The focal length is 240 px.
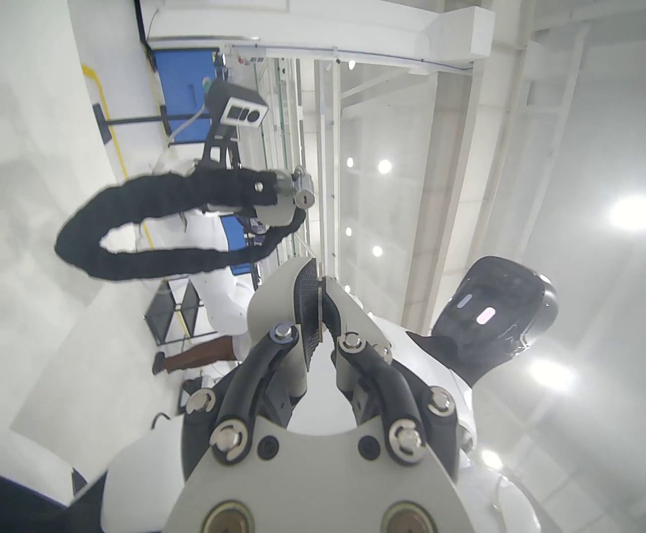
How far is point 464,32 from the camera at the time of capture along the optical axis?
2874 millimetres

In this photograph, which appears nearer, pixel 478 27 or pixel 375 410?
pixel 375 410

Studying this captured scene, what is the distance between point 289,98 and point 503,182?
13.202 feet

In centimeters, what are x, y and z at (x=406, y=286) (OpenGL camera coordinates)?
(171.6, -19.6, -474.1)

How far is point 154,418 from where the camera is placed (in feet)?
6.421

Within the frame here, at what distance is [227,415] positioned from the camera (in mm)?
65

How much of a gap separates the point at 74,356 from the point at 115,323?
1.616 ft

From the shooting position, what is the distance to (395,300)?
5.056 meters

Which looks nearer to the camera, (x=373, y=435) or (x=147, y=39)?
(x=373, y=435)

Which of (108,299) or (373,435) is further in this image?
(108,299)

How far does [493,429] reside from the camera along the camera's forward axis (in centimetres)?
416.2

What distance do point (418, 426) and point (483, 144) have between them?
480.5 centimetres

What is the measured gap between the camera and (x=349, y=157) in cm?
511.0

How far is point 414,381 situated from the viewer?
0.260 ft

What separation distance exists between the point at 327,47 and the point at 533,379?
19.266ft

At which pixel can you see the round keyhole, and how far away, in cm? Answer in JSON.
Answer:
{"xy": [305, 200], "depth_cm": 23.4}

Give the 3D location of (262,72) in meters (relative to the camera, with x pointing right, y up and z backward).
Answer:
(-0.992, 3.600, -4.089)

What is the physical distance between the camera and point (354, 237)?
5655mm
